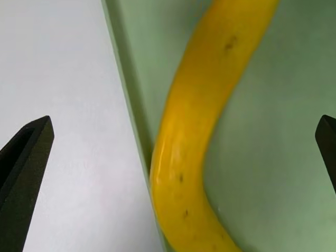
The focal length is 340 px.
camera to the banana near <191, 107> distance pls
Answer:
7.2 in
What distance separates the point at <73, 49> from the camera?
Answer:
8.9 in
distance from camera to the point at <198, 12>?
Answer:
8.2 in
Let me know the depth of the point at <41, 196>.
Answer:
9.9 in
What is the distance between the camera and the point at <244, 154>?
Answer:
8.7 in
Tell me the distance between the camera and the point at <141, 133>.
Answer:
9.0 in
